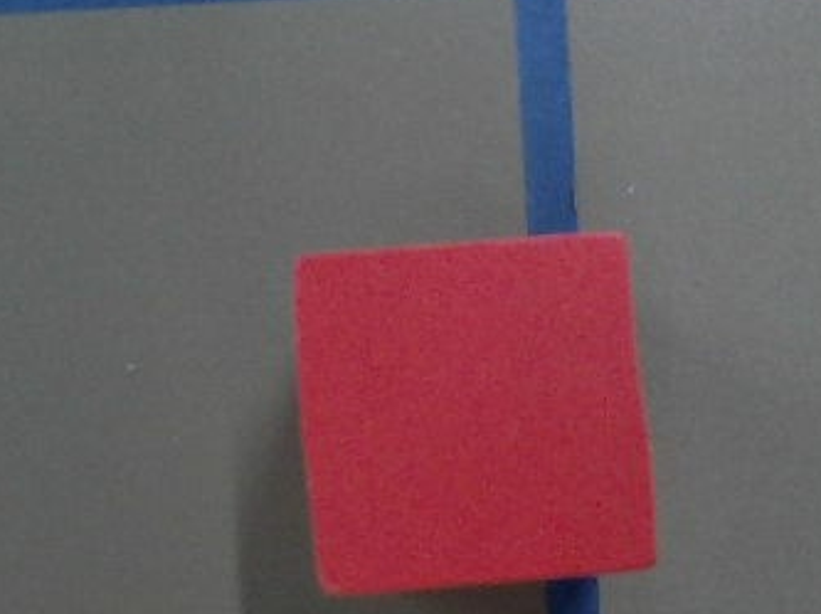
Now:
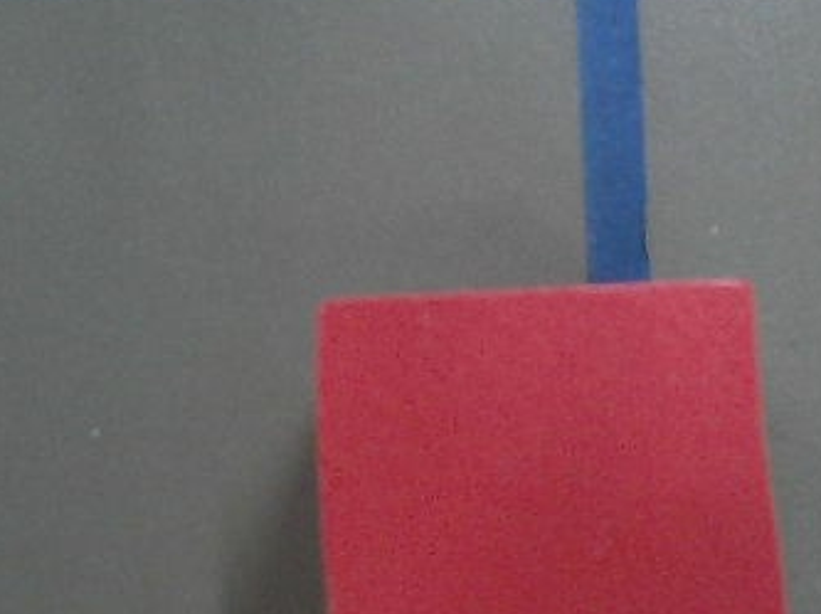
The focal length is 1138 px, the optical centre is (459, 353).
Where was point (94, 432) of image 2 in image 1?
[130, 368]
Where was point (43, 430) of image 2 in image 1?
[88, 367]
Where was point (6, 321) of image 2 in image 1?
[55, 280]
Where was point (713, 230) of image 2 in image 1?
[630, 190]
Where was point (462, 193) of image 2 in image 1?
[422, 165]
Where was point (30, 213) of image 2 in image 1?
[72, 191]
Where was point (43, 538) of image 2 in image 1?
[91, 454]
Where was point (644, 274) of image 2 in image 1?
[574, 228]
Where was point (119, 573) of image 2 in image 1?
[153, 480]
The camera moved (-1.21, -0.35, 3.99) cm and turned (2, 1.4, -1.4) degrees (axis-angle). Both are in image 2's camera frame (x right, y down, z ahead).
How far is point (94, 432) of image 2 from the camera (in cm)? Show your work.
Match in image 1: (130, 368)
Lens distortion: small
With the camera's turn undone = (130, 368) rotated by (-2, -1.4, 1.4) degrees = (99, 400)
Disparity in y = 400 - 432 = -32 px
Pixels from centre = 400 - 353 = 47 px
Depth = (focal length * move down - pixels from centre * move ahead) / disparity = (1138 * (-0.35) - 47 * 3.99) / (-32) = (-398.3 - 187.53) / (-32) = -585.83 / (-32) = 18.3 cm
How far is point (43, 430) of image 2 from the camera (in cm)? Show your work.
Match in image 1: (88, 367)
Lens distortion: small
With the camera's turn undone = (88, 367) rotated by (-2, -1.4, 1.4) degrees = (56, 398)
Disparity in y = 398 - 430 = -32 px
Pixels from centre = 398 - 353 = 45 px
Depth = (focal length * move down - pixels from centre * move ahead) / disparity = (1138 * (-0.35) - 45 * 3.99) / (-32) = (-398.3 - 179.55) / (-32) = -577.85 / (-32) = 18.1 cm
